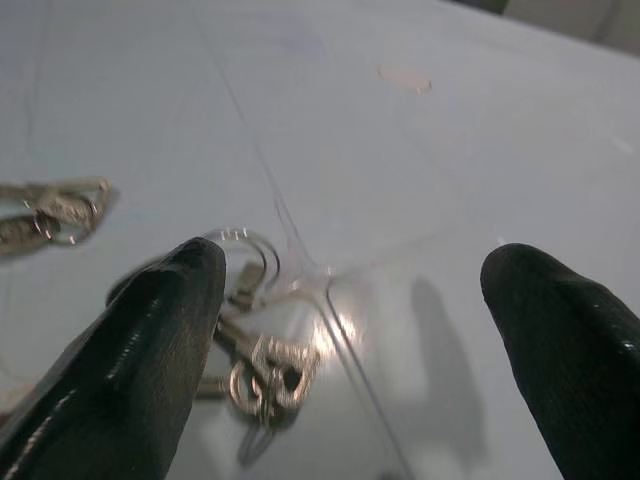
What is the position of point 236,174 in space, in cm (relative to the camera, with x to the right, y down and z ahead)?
(-4.3, -3.1, 20.9)

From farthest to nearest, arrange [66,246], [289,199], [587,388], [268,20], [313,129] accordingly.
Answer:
[268,20] > [313,129] > [289,199] > [66,246] > [587,388]

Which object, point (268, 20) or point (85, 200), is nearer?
point (85, 200)

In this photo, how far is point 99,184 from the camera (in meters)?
0.18

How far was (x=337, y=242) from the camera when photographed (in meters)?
0.19

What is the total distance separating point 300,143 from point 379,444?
171 mm

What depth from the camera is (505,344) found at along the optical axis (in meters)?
0.10

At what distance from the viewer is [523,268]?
0.09 m

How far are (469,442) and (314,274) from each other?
0.08m

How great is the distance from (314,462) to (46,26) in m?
0.33

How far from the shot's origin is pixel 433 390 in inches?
5.56

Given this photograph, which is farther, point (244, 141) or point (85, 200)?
point (244, 141)

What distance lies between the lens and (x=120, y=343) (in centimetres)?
6.0

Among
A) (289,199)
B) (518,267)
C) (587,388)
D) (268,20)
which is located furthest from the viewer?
(268,20)

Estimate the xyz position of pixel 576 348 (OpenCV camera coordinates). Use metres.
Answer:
(0.043, 0.019, 0.069)

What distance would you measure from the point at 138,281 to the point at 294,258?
0.10 m

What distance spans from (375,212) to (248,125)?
3.81 inches

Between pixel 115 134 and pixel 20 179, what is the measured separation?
0.05 m

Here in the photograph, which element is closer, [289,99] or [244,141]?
[244,141]

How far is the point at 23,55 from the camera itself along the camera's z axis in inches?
9.89

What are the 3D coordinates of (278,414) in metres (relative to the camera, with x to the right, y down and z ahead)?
(-0.013, 0.054, 0.124)

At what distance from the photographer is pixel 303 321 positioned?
0.496ft

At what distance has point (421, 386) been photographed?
5.57 inches
